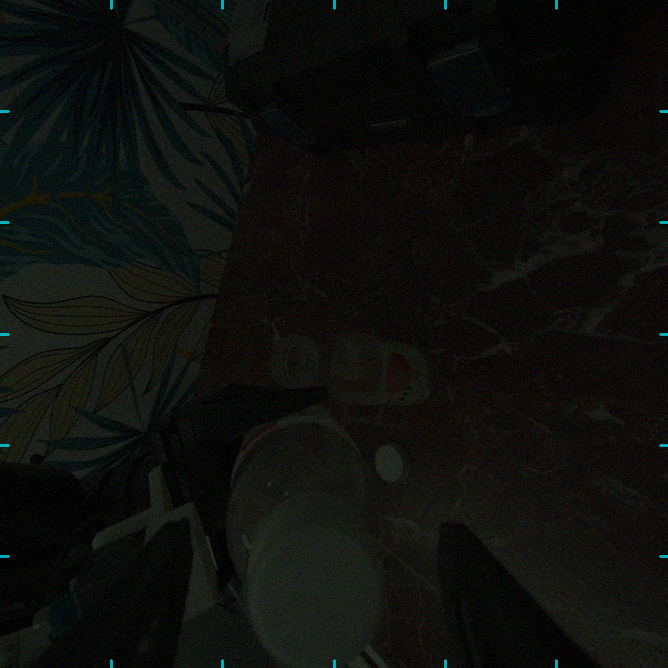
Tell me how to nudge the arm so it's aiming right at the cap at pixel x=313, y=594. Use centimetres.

Move 0.1 cm to the right and 1.7 cm down to align with the cap at pixel x=313, y=594.

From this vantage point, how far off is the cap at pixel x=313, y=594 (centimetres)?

I'd estimate 10.1 cm.

